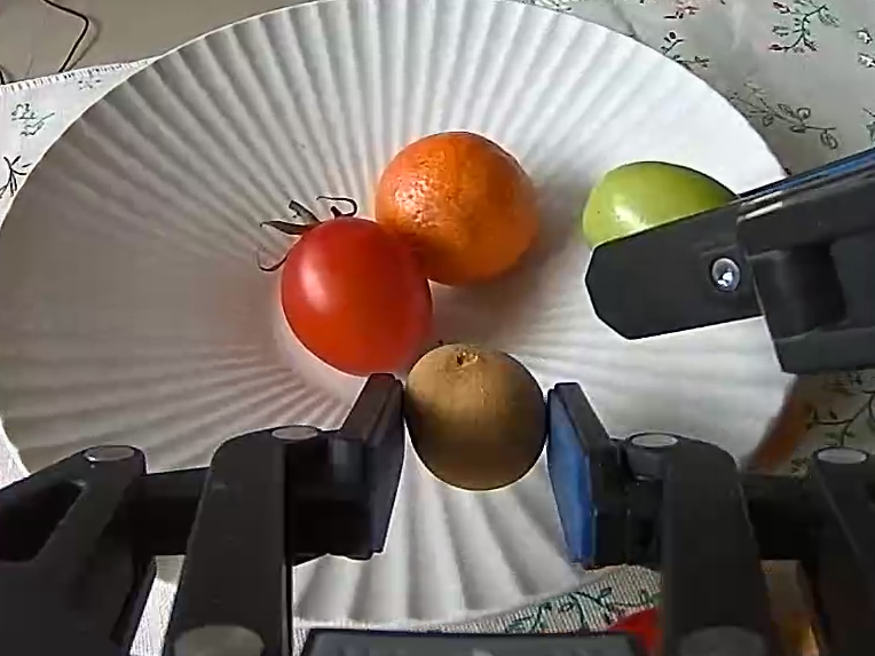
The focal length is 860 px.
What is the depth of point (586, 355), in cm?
20.7
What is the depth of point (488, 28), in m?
0.275
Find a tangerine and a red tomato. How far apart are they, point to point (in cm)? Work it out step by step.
Tangerine: at (456, 197), depth ≈ 21.3 cm
Red tomato: at (355, 290), depth ≈ 19.5 cm
Difference in the image plane ≈ 3.1 cm
Depth difference = 21.3 - 19.5 = 1.8 cm
Total distance = sqrt(difference in the image plane^2 + depth difference^2) = sqrt(3.1^2 + 1.8^2) = 3.6 cm
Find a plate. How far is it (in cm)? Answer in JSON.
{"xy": [132, 321], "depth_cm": 20.5}
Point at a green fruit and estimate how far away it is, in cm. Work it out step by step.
Position in the image: (641, 197)
Opposite edges: (583, 214), (705, 175)
Size in pixels = sqrt((705 - 583)^2 + (214 - 175)^2) = 128 px
Real size ≈ 2.4 cm
Distance = focal length * real size / size in pixels = 860 * 2.4 / 128 = 16.1 cm
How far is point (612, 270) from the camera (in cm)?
14.0
